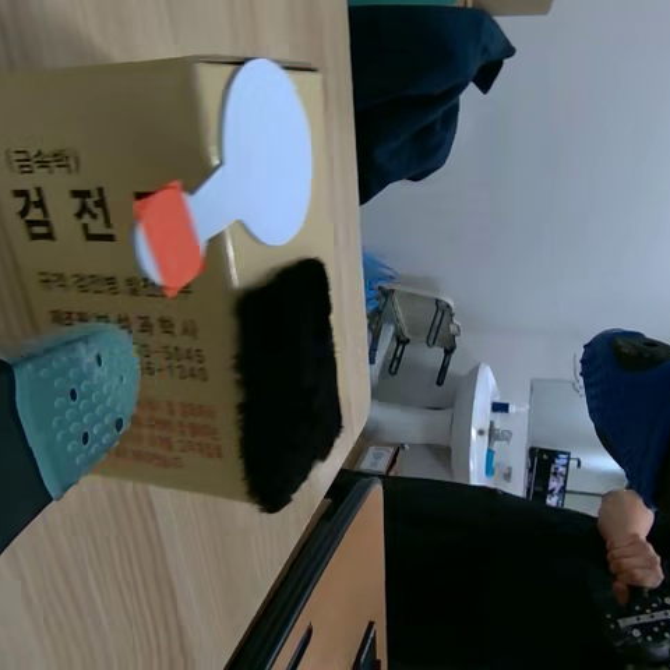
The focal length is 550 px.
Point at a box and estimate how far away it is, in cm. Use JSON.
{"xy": [80, 140], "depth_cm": 18.6}
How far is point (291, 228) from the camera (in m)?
0.23
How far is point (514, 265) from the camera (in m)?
2.06
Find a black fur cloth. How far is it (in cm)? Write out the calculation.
Pixel: (291, 411)
Edge pixels: (285, 268), (293, 492)
Size in pixels = sqrt((293 - 285)**2 + (492 - 268)**2) = 224 px
Actual size ~ 9.6 cm
Depth = focal length * actual size / size in pixels = 550 * 9.6 / 224 = 23.6 cm
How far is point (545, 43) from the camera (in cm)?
115.9
